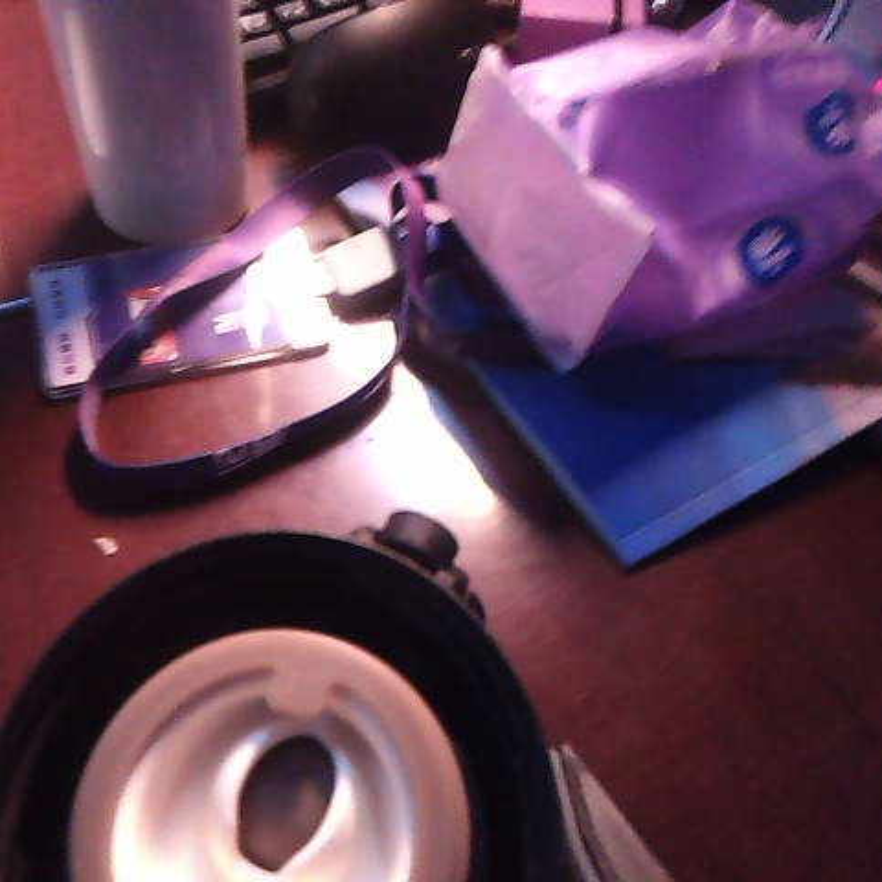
Q: Okay, and how long is the purple lanyard located at x=193, y=473? (in centimeters) Answer in JSON.
A: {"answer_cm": 15.6}
Q: How far are the purple lanyard located at x=193, y=473 and the white bottle located at x=149, y=68 from each other? (in centimeters) Answer in JSON.
A: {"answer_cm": 13.4}
